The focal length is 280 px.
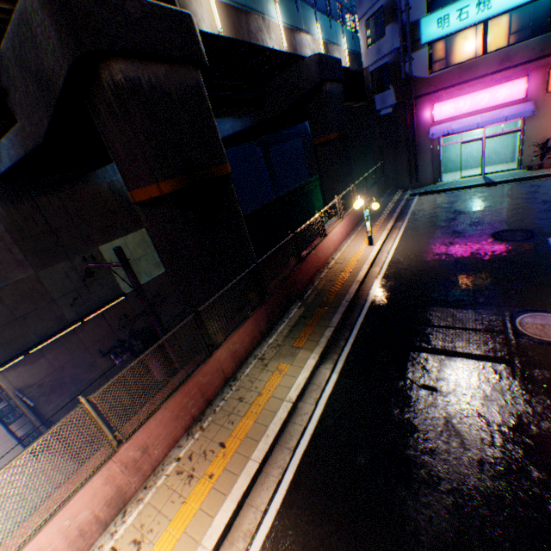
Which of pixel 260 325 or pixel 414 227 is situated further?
pixel 414 227

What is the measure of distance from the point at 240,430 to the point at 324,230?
344 inches

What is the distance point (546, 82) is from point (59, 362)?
29350 millimetres

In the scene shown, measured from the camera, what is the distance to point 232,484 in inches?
193

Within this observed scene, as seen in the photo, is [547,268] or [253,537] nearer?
[253,537]

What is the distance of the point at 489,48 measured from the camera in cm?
1583

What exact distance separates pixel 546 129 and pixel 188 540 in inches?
954

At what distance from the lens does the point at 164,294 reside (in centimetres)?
1816

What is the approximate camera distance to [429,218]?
48.2ft

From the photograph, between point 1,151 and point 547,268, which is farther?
point 1,151

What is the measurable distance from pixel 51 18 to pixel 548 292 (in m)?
13.4

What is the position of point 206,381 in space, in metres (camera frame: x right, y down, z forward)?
(-1.66, 2.55, 6.60)

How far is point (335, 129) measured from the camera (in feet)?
57.3

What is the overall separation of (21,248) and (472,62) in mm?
25600

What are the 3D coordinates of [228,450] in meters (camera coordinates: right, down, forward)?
(-0.94, 3.50, 5.50)

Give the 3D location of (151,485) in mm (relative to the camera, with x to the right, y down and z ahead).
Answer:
(-2365, 4013, 5273)

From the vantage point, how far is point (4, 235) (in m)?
11.8

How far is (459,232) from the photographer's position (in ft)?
40.0

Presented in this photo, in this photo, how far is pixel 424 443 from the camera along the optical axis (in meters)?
4.88

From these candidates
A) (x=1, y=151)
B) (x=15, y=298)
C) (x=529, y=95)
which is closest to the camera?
(x=1, y=151)

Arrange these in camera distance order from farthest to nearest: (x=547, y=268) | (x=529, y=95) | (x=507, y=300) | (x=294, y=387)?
(x=529, y=95)
(x=547, y=268)
(x=507, y=300)
(x=294, y=387)

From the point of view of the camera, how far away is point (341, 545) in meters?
3.96

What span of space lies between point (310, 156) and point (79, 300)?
4657 cm
